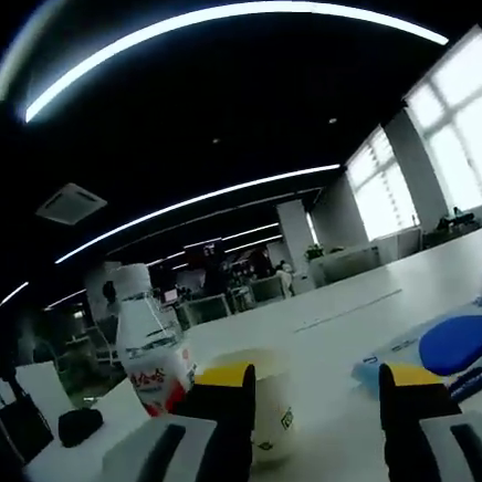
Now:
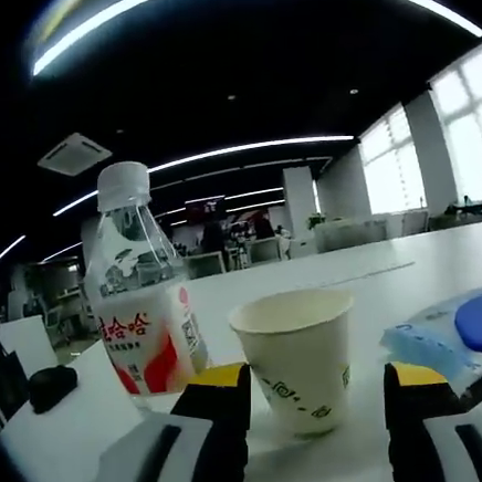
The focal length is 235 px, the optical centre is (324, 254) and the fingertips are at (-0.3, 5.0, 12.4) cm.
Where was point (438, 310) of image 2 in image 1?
[406, 339]
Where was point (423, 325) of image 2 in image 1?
[389, 356]
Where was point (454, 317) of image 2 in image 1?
[419, 345]
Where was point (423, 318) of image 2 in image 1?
[389, 350]
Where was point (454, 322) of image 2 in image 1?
[419, 350]
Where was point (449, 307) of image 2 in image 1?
[416, 335]
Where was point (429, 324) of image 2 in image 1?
[394, 355]
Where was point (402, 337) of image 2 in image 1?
[369, 370]
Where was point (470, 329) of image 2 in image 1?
[432, 356]
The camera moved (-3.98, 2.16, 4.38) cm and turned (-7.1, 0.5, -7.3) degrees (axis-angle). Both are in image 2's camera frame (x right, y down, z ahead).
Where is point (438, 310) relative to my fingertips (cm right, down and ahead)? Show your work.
Match in image 1: (406, 339)
Lens distortion: too large to triangulate
Estimated depth ~ 23.6 cm
Right of the camera ~ 12.8 cm
Down from the camera ~ 6.3 cm
From the fingertips = (right, down, depth) - fingertips = (12.8, 6.3, 23.6) - (-0.3, 5.0, 12.4) = (13.1, 1.3, 11.2) cm
Between the fingers? no
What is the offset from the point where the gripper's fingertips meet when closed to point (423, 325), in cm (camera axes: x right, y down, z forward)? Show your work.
Match in image 1: (389, 356)
Lens distortion: too large to triangulate
Estimated depth ~ 21.5 cm
Right of the camera ~ 10.1 cm
Down from the camera ~ 7.2 cm
From the fingertips = (right, down, depth) - fingertips = (10.1, 7.2, 21.5) - (-0.3, 5.0, 12.4) = (10.4, 2.2, 9.1) cm
Between the fingers? no
